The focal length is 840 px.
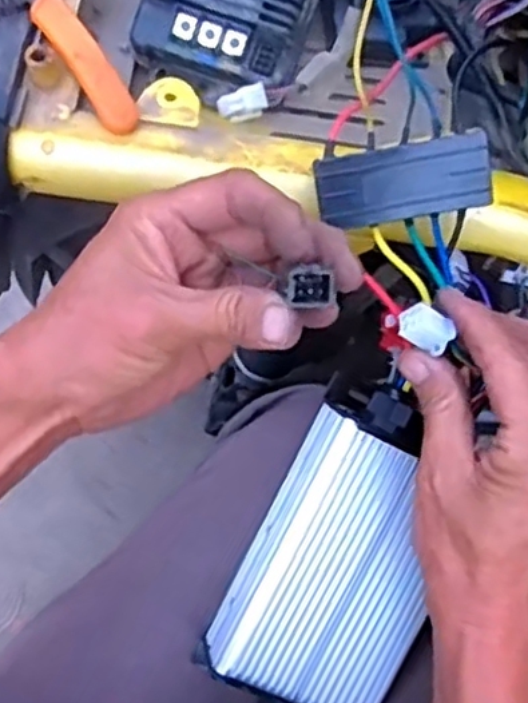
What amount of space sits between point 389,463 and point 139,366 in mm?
152

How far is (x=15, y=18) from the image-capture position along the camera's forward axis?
441 mm

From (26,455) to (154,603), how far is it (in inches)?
6.14

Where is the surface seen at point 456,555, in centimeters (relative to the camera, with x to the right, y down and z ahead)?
(8.2, 8.7, 35.2)

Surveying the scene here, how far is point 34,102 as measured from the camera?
43.9 centimetres

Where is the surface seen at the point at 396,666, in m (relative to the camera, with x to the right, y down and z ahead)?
(0.070, 0.166, 0.431)

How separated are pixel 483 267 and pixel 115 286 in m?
0.23

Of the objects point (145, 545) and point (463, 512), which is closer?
point (463, 512)

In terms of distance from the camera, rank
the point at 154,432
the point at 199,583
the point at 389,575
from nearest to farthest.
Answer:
the point at 389,575, the point at 199,583, the point at 154,432

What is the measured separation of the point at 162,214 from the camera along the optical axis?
0.35 m

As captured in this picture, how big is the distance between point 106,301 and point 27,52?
16.3 cm

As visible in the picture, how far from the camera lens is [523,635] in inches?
13.84

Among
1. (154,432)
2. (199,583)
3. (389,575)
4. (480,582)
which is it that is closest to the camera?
(480,582)

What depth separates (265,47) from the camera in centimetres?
46.8

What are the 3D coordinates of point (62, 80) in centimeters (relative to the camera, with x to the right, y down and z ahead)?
(-10.4, -13.9, 44.4)

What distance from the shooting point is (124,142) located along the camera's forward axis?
43.3 centimetres

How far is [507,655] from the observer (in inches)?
13.61

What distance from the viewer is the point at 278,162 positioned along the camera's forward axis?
43.4 centimetres

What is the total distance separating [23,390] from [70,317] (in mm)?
37

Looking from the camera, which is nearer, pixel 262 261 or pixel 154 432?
pixel 262 261

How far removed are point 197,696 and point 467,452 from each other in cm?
22.6

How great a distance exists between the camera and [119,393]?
1.166 ft

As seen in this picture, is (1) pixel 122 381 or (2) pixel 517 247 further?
(2) pixel 517 247
